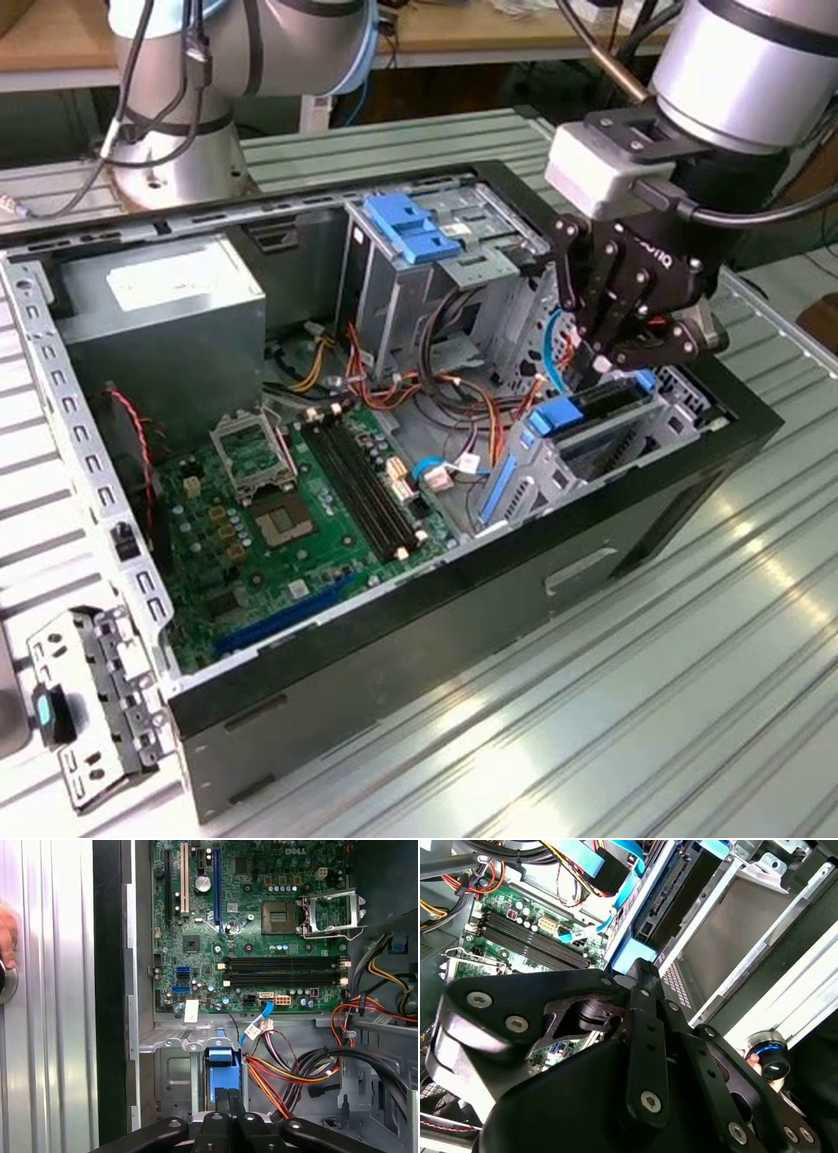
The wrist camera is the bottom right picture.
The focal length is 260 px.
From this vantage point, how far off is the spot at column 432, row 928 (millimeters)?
295 millimeters
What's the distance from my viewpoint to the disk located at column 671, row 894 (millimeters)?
160 millimeters
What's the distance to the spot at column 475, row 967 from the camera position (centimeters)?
33.5 centimeters
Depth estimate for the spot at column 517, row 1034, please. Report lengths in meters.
0.068 meters
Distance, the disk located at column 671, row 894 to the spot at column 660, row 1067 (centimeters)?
11.9 centimeters
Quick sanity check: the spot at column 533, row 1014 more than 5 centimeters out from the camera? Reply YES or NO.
YES
